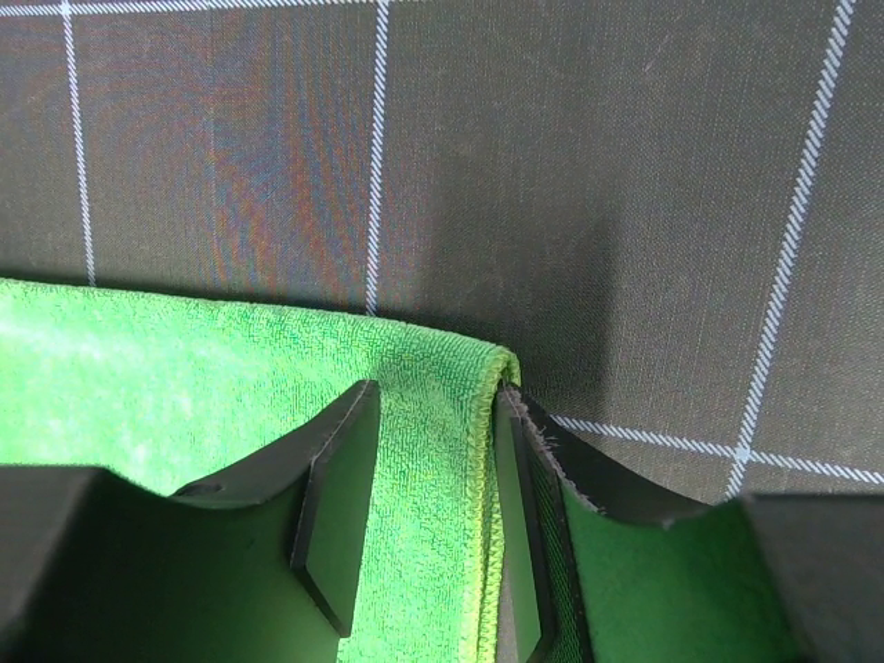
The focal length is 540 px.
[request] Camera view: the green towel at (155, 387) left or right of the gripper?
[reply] left
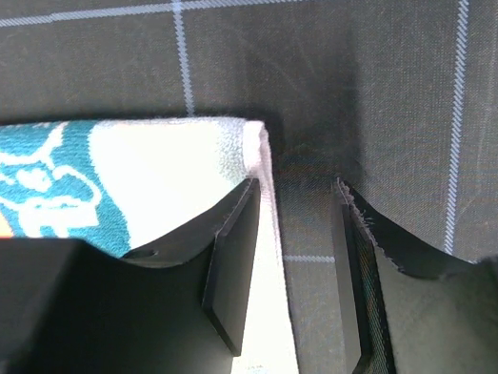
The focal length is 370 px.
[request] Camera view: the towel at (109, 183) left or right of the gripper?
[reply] left
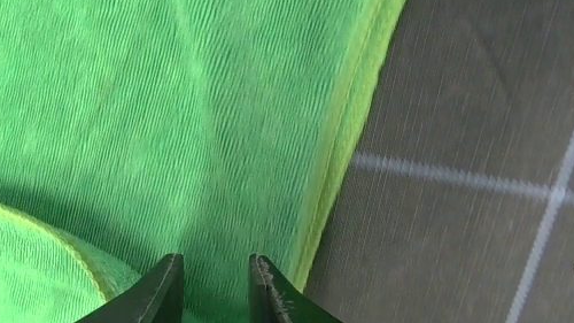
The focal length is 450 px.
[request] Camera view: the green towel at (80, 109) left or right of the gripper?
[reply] left
